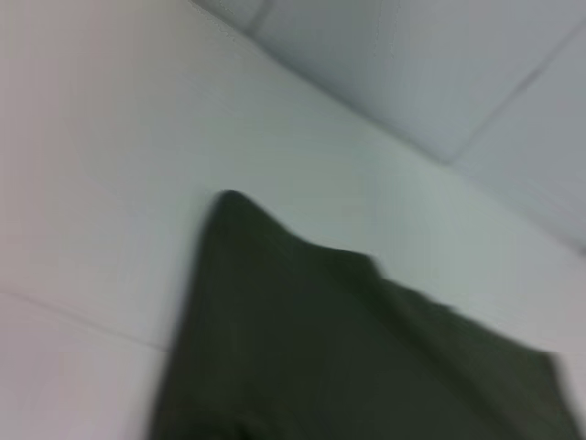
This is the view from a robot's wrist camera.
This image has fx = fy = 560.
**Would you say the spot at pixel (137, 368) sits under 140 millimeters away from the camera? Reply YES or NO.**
NO

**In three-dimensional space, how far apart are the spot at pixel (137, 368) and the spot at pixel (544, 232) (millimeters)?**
921 millimeters

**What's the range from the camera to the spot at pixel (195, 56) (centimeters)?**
64.6 centimeters

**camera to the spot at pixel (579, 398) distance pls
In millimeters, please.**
638 millimeters

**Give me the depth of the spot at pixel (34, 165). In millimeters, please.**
363 millimeters

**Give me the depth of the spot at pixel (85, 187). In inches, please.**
14.9 inches

